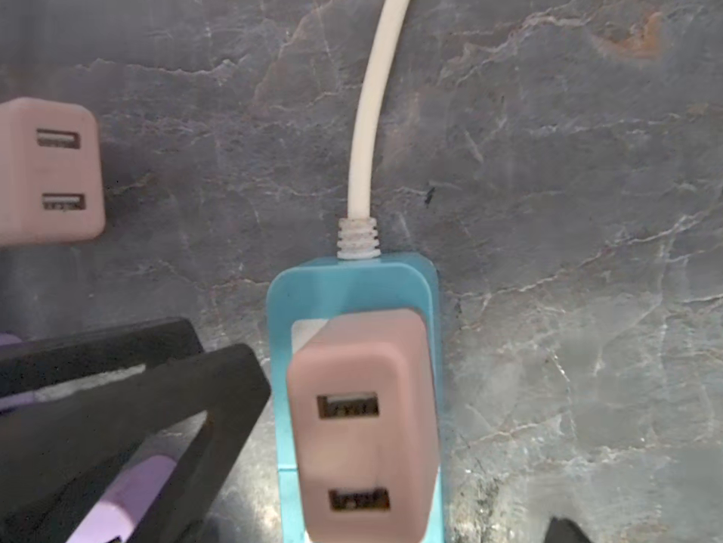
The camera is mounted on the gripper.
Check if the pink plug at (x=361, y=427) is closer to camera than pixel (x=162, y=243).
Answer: yep
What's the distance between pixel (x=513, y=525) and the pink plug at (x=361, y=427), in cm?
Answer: Close to 10.3 cm.
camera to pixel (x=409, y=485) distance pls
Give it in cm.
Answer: Maybe 10.0 cm.
